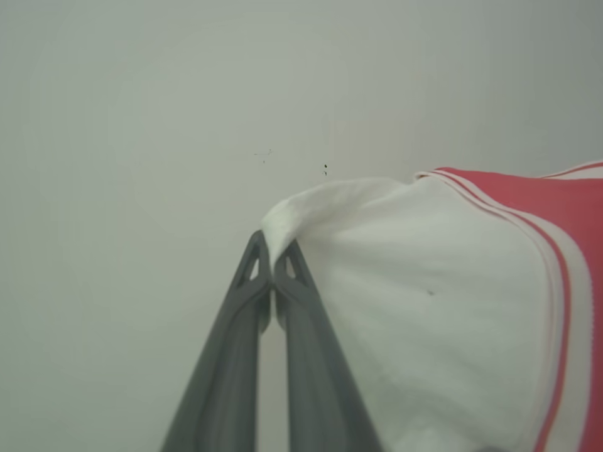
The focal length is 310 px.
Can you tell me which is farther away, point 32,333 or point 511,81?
point 511,81
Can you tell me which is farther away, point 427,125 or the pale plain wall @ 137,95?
point 427,125
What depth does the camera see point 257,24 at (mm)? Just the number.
420
